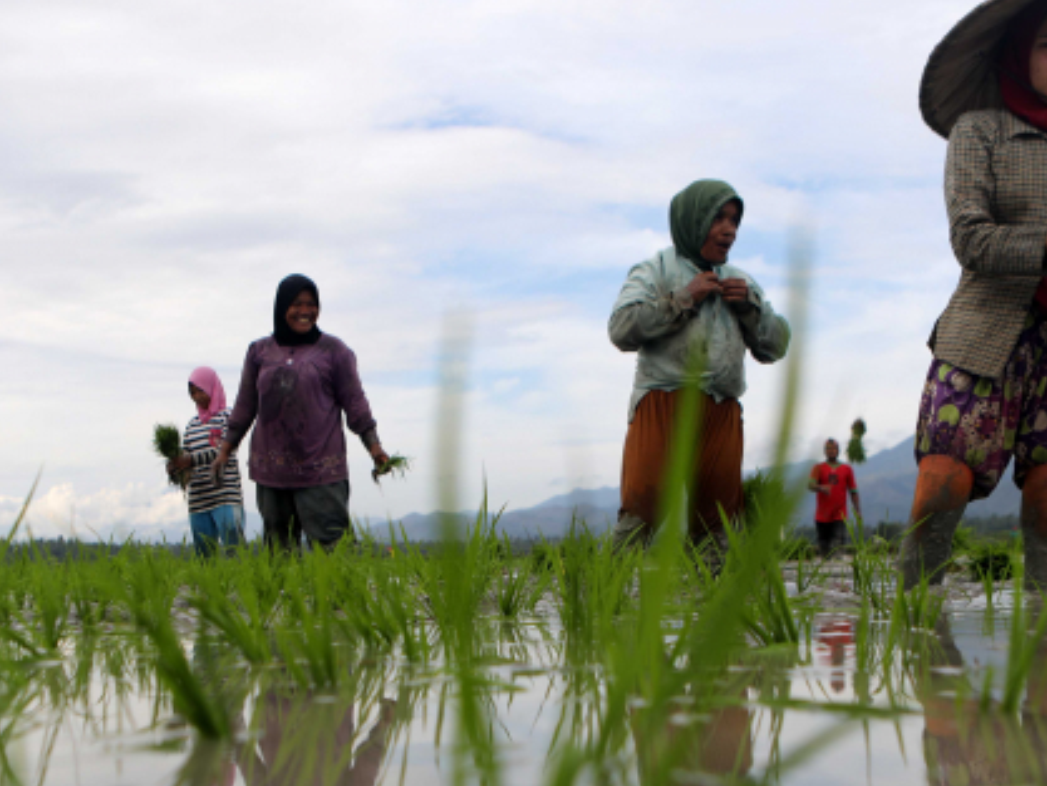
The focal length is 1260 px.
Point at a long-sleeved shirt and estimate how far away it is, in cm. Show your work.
Pixel: (1015, 237)
Edges: (1000, 375), (1040, 129)
Size in the image = sqrt((1040 - 1000)^2 + (375 - 129)^2) = 249 px
Actual size ≈ 54.1 cm
Depth = focal length * actual size / size in the image = 1260 * 54.1 / 249 = 273.8 cm
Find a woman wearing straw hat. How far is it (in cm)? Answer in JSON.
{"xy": [1033, 244], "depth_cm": 261.8}
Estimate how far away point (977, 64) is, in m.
2.853
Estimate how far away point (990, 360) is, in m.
2.719
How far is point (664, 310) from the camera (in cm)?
327.2
